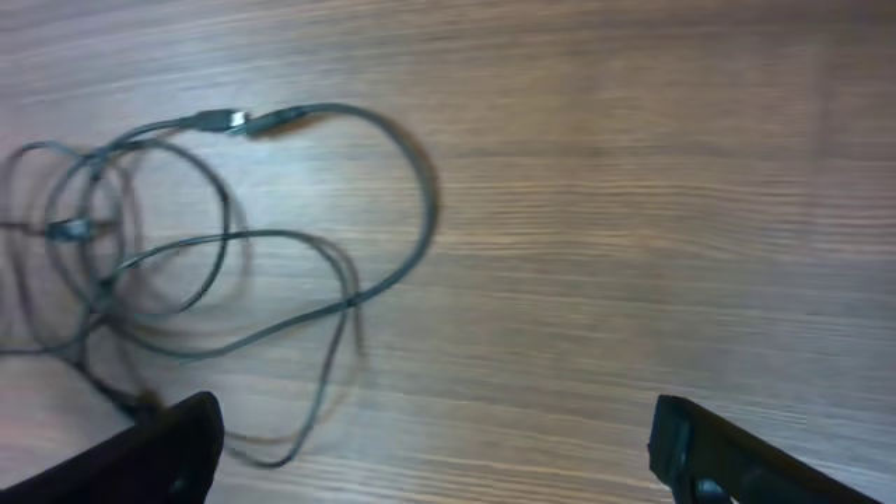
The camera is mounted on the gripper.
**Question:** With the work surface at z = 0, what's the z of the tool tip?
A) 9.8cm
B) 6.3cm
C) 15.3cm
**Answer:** C

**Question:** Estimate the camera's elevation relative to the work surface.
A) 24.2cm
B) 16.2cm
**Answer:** A

